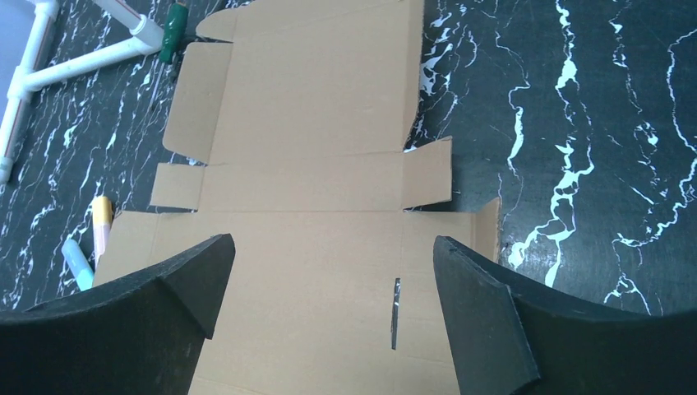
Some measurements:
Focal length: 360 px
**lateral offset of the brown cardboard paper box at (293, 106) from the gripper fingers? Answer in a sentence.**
The lateral offset of the brown cardboard paper box from the gripper fingertips is 5.3 cm left.

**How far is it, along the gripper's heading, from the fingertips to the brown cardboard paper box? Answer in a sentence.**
The remaining forward travel before the fingers are even with the brown cardboard paper box is 27.1 cm.

